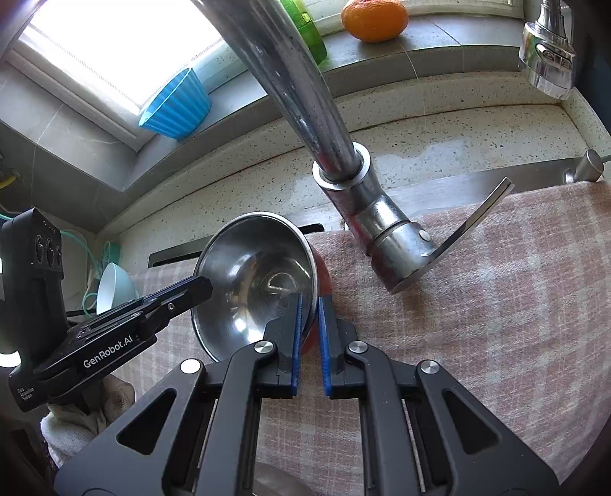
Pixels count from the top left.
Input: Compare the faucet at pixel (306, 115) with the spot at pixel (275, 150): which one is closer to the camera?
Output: The faucet at pixel (306, 115)
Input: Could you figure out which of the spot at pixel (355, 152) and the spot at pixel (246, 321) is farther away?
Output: The spot at pixel (246, 321)
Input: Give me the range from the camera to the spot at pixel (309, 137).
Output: About 99 mm
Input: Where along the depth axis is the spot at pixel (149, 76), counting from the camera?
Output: About 276 mm
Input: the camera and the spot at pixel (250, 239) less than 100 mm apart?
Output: No
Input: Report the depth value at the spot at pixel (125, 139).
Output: About 360 mm
